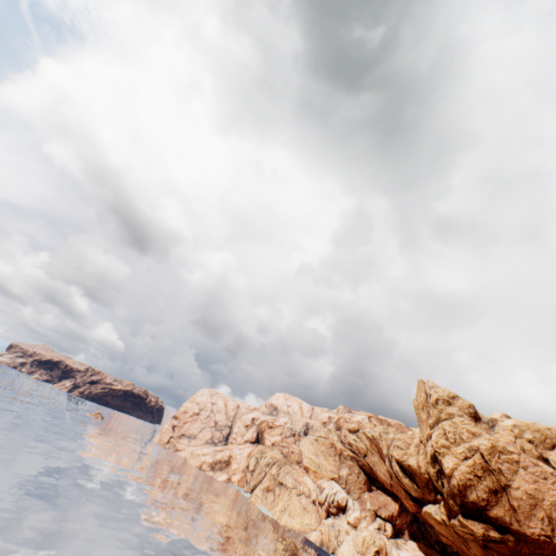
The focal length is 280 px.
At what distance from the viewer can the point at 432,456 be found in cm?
5491

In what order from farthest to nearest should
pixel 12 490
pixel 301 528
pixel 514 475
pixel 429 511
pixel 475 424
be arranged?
pixel 301 528
pixel 429 511
pixel 475 424
pixel 514 475
pixel 12 490

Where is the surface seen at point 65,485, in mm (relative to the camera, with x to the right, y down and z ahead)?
(-37248, 36334, 48750)

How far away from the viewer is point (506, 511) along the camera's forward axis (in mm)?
44125

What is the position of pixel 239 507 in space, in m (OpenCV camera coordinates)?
(-10.59, 62.92, 76.12)

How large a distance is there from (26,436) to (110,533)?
4045 centimetres

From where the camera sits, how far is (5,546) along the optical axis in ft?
99.2

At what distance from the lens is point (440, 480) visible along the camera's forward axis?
173 ft

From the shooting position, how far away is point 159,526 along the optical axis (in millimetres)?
47938

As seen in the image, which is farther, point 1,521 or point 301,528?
point 301,528

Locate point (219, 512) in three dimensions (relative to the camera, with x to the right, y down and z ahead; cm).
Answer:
(-1407, 5616, 6669)

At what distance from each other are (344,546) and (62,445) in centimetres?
7406

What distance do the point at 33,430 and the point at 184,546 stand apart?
51868 mm

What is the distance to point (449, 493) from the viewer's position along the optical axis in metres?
50.1

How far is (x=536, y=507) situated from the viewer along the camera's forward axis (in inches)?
1668

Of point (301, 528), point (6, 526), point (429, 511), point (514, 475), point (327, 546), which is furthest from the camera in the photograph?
point (301, 528)

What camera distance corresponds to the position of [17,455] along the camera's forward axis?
52.4 meters

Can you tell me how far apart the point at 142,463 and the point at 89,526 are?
1758 inches

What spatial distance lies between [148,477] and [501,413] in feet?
284

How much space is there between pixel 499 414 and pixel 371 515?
41798mm

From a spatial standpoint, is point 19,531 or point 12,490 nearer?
point 19,531

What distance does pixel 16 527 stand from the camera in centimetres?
3359

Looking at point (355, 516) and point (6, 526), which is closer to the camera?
point (6, 526)
